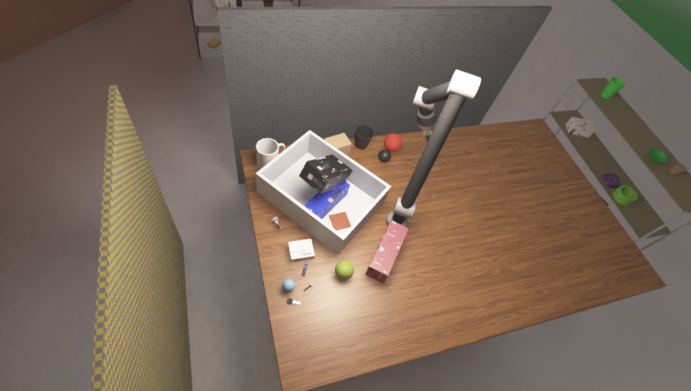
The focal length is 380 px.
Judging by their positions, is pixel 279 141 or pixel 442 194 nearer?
pixel 442 194

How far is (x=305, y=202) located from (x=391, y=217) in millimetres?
337

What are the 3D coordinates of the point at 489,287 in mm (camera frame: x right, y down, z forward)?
(526, 338, 1399)

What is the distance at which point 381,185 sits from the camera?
1448mm

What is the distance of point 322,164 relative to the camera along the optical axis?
1.352 metres

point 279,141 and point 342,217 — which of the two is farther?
point 279,141

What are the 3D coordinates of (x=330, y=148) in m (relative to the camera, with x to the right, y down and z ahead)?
(-0.059, -0.184, 1.502)

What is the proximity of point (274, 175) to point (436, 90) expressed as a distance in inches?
27.03

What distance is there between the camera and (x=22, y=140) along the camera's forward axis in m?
2.271

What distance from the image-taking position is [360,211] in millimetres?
1492

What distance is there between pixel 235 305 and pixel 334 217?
2.786ft

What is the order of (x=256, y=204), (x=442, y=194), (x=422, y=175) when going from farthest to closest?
(x=442, y=194), (x=256, y=204), (x=422, y=175)

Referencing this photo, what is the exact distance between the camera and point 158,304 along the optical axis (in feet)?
4.277

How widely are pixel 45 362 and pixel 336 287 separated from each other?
1.398 metres

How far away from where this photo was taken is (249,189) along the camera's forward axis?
57.92 inches

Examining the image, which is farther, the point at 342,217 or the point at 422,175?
the point at 342,217

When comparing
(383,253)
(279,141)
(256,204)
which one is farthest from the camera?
(279,141)

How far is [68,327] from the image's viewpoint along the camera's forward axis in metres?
1.760

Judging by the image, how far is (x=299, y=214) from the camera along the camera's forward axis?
53.69 inches

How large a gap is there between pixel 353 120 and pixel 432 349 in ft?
4.290

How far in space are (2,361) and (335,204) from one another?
1.604 meters

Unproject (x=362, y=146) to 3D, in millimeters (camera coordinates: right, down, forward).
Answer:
(72, -213, 1650)

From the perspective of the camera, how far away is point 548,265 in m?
1.496
